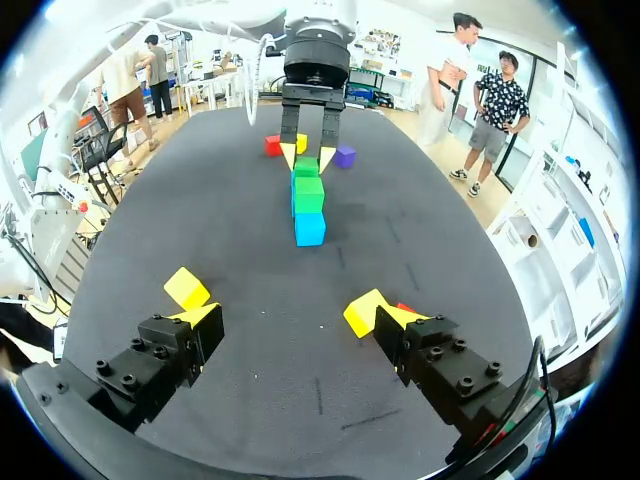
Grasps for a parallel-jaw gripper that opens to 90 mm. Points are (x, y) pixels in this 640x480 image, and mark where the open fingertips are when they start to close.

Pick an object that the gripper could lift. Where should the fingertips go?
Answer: [[285, 213], [330, 211]]

